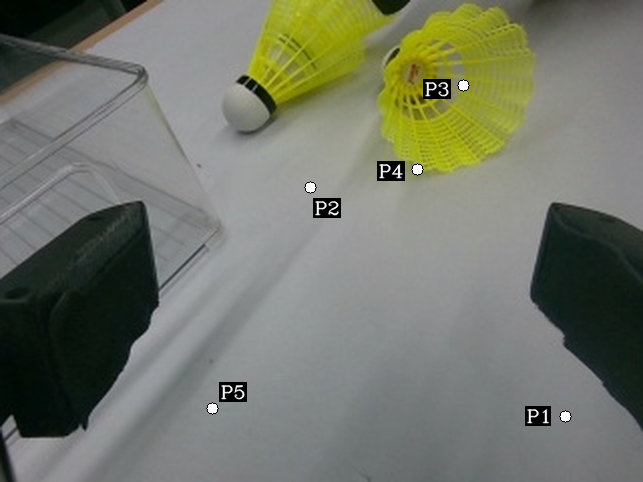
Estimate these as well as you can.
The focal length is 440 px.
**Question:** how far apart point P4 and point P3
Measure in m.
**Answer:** 0.046

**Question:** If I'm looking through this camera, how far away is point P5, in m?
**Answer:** 0.146

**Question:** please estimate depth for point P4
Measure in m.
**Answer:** 0.203

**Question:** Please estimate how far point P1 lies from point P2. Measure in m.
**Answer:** 0.137

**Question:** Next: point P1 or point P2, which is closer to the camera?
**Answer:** point P1

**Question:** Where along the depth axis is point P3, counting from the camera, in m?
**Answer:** 0.205

